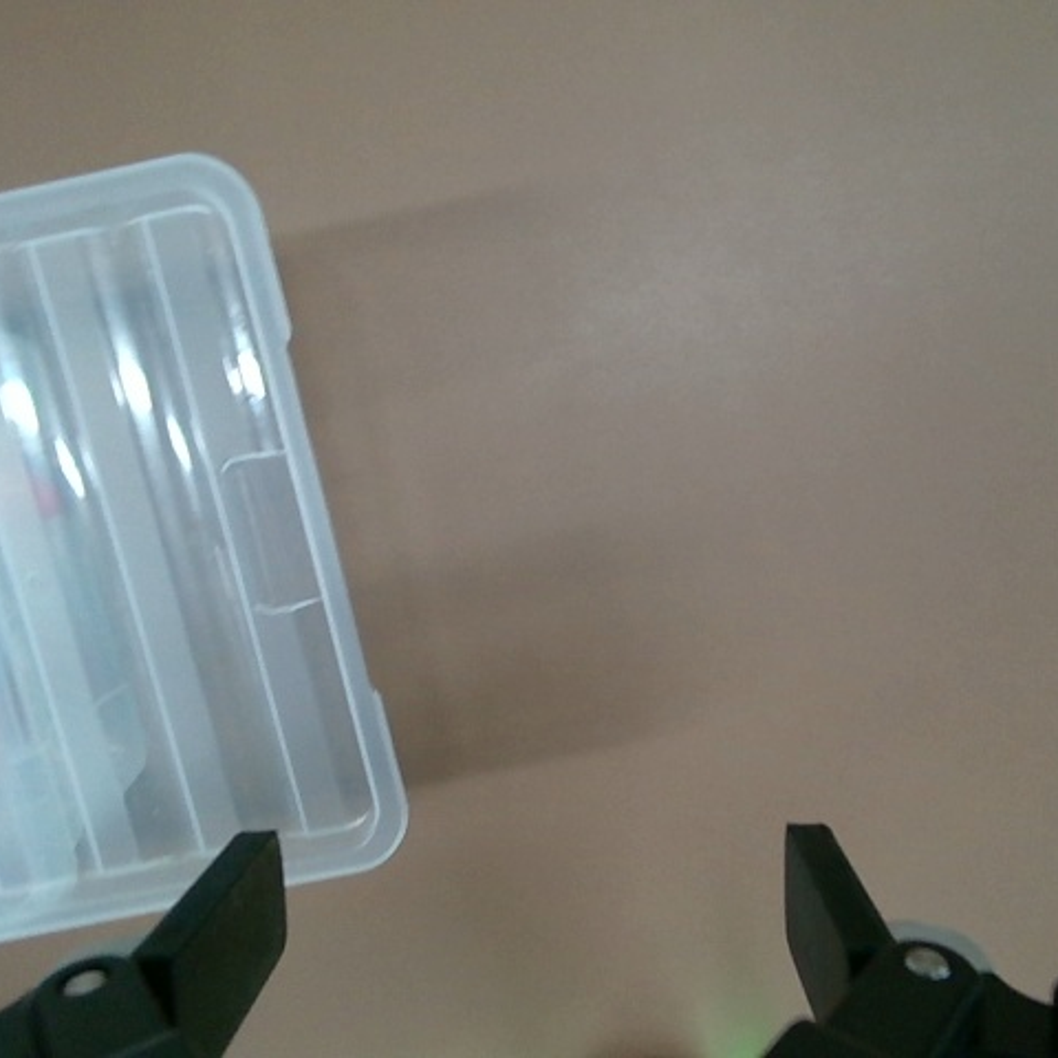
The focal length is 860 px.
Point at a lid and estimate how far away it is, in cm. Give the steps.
Position in the image: (126, 554)
Edges: (9, 193), (149, 911)
Size in the image = sqrt((149 - 9)**2 + (911 - 193)**2) = 732 px
Actual size ~ 38.9 cm
Distance = focal length * actual size / size in the image = 860 * 38.9 / 732 = 45.7 cm
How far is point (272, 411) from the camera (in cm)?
45.1
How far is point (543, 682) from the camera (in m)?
0.654
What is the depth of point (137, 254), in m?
0.439
